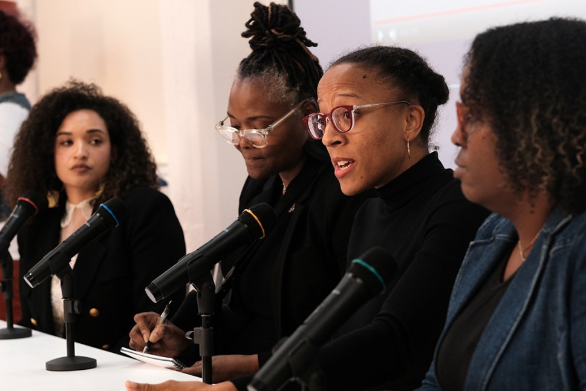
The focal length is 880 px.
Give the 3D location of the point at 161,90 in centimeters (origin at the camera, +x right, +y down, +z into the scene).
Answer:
(-75, -59, 497)

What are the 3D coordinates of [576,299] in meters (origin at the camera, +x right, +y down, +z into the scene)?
(0.39, 0.14, 1.23)

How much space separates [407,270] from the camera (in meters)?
1.71

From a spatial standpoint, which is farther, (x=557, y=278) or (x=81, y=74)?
(x=81, y=74)

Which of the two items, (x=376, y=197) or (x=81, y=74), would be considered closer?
(x=376, y=197)

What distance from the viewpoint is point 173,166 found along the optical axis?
444 cm

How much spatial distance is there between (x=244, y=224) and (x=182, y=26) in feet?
8.89

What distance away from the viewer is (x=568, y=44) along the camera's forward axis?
4.23 feet

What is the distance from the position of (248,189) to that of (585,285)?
1.71 meters

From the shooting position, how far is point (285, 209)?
97.6 inches

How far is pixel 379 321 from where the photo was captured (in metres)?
1.61

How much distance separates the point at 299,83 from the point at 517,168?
1.32 meters

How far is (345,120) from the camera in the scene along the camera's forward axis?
2.01 metres

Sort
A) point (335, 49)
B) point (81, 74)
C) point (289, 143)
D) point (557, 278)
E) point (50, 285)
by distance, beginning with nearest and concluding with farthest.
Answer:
point (557, 278) < point (289, 143) < point (50, 285) < point (335, 49) < point (81, 74)

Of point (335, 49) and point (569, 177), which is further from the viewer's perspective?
point (335, 49)

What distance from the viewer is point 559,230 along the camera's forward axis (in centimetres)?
130

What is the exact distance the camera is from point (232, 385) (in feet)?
4.71

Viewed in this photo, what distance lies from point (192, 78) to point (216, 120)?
24cm

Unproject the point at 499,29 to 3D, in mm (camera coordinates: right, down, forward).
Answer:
(320, -257, 1376)

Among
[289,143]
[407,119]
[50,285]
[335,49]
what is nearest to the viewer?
[407,119]

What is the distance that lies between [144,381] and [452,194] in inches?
31.8

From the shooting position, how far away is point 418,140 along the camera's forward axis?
2.06 m

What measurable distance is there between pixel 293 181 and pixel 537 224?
1.18 m
